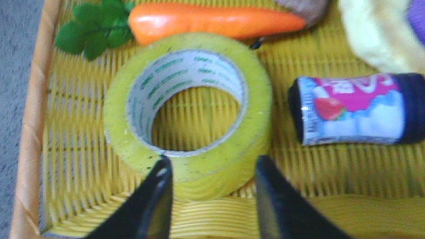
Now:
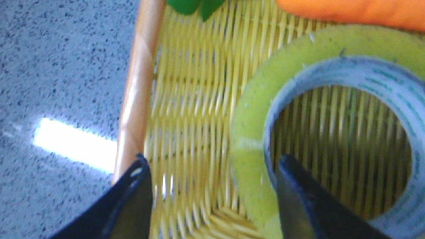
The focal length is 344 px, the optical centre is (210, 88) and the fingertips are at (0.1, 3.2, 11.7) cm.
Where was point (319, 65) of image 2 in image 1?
[157, 59]
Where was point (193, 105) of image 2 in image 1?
[87, 116]
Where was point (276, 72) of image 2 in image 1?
[130, 70]
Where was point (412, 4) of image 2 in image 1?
[216, 23]
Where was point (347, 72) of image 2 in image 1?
[185, 69]
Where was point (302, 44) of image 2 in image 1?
[144, 51]
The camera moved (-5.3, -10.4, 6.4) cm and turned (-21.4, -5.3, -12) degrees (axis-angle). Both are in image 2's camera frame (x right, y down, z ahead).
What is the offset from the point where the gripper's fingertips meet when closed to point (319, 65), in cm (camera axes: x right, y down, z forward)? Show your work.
Same point in image 1: (157, 59)
Lens distortion: small
With the camera's turn undone = (157, 59) rotated by (21.4, 5.3, 12) degrees = (208, -88)
Parallax in y = -88 - 65 = -153 px
Pixels from centre = -88 - 88 = -176 px
Depth = (focal length × move down - pixels from centre × move ahead) / parallax = (344 × (-10.4) - (-176) × 6.4) / (-153) = (-3577.6 - (-1126.4)) / (-153) = -2451.2 / (-153) = 16.0 cm
Right of the camera = (x - centre x) × depth / focal length = (319 - 210) × 16.0 / 344 = 5.1 cm
Down from the camera = (y - centre y) × depth / focal length = (65 - 88) × 16.0 / 344 = -1.1 cm
From the fingertips = (right, down, depth) - fingertips = (5.1, -1.1, 16.0) - (0.1, 3.2, 11.7) = (5.0, -4.3, 4.3) cm
If I closed now, would that point be between the fingertips? no
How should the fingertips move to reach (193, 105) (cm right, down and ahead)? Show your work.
Same point in image 1: (87, 116)
Lens distortion: small
With the camera's turn undone = (87, 116) rotated by (21.4, 5.3, 12) degrees = (127, -38)
Parallax in y = -38 - 105 = -143 px
Pixels from centre = -38 - 88 = -126 px
Depth = (focal length × move down - pixels from centre × move ahead) / parallax = (344 × (-10.4) - (-126) × 6.4) / (-143) = (-3577.6 - (-806.4)) / (-143) = -2771.2 / (-143) = 19.4 cm
Right of the camera = (x - centre x) × depth / focal length = (193 - 210) × 19.4 / 344 = -1.0 cm
Down from the camera = (y - centre y) × depth / focal length = (105 - 88) × 19.4 / 344 = 1.0 cm
From the fingertips = (right, down, depth) - fingertips = (-1.0, 1.0, 19.4) - (0.1, 3.2, 11.7) = (-1.1, -2.2, 7.7) cm
If I closed now, would that point be between the fingertips? no
